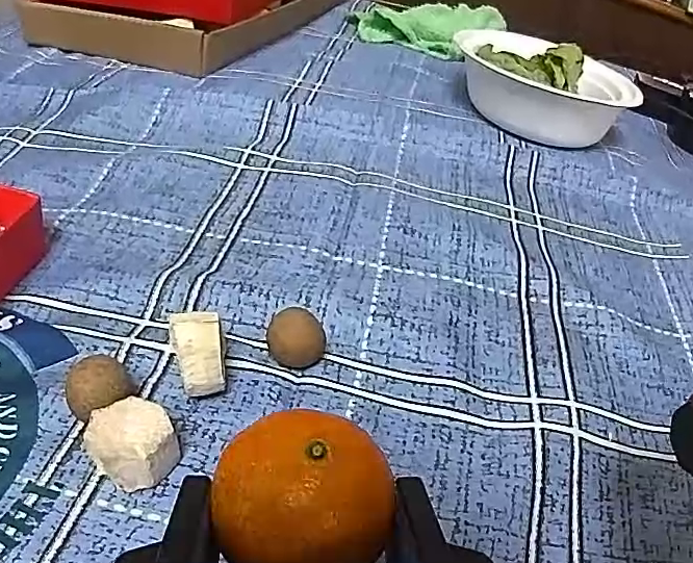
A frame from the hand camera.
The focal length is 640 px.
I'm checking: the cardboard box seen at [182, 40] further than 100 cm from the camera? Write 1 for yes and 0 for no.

0

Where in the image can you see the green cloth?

[427, 26]

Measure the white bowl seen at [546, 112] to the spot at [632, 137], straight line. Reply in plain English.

Around 13.7 cm.

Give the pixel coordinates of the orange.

[302, 503]

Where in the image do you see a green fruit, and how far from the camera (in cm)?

There isn't a green fruit in this view.

